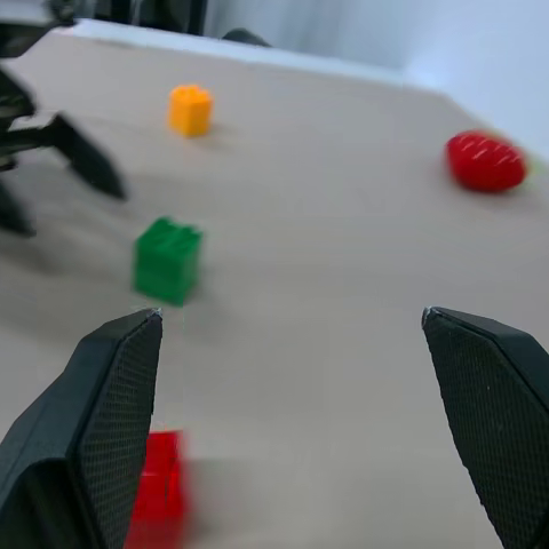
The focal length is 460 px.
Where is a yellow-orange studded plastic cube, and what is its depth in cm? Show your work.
Location: (191, 103)
Endpoints: (188, 136), (192, 85)
Apparent span = √((192 − 188)² + (136 − 85)²) = 51 px
Actual span ≈ 4.8 cm
Distance from the camera = focal length × actual span ÷ apparent span = 460 × 4.8 ÷ 51 = 43.3 cm
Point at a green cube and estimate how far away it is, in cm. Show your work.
Location: (168, 248)
Endpoints: (154, 296), (178, 224)
Apparent span = √((178 − 154)² + (296 − 224)²) = 76 px
Actual span ≈ 4.3 cm
Distance from the camera = focal length × actual span ÷ apparent span = 460 × 4.3 ÷ 76 = 26.0 cm
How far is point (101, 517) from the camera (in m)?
0.064
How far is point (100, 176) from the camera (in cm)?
29.1
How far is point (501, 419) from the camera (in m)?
0.072
